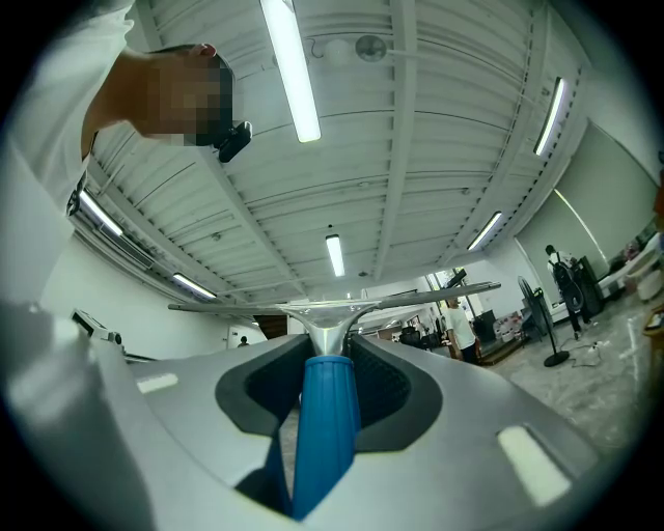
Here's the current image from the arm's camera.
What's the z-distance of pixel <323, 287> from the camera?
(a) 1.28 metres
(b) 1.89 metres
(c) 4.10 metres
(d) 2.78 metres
(c)

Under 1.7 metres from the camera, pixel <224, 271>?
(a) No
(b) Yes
(a)

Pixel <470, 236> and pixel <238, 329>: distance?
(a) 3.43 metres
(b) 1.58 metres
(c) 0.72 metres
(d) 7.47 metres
(d)

